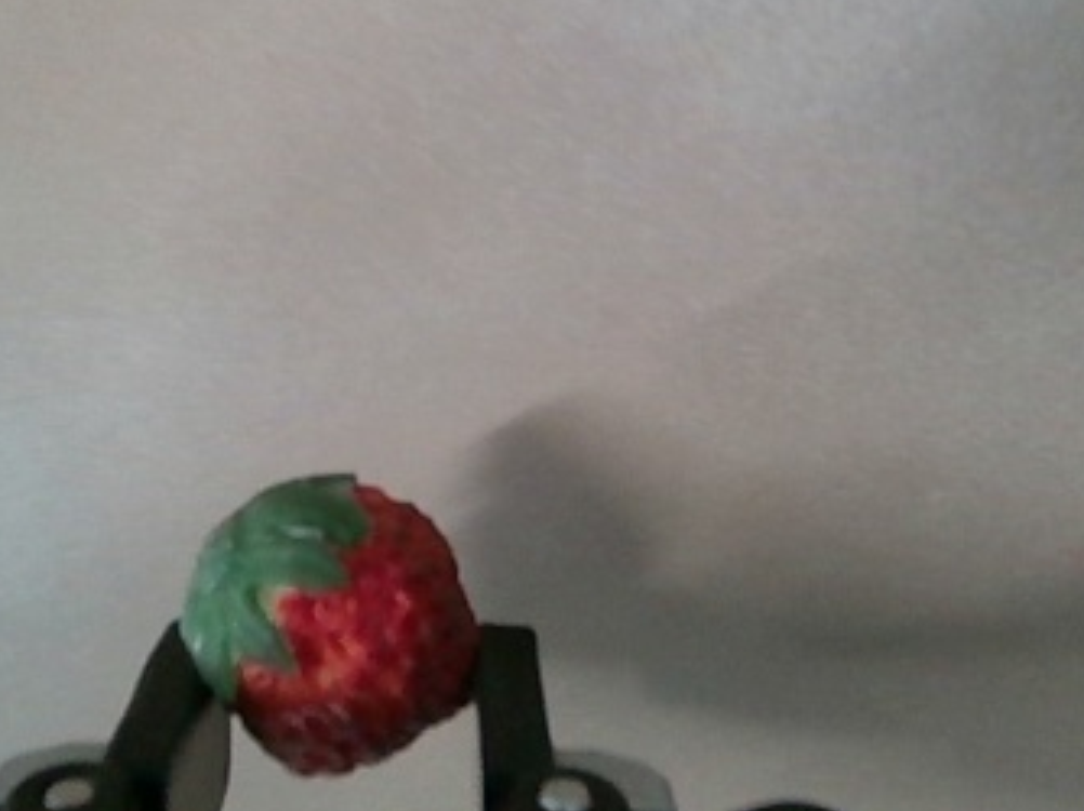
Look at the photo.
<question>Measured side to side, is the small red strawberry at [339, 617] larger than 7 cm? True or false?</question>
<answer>False.</answer>
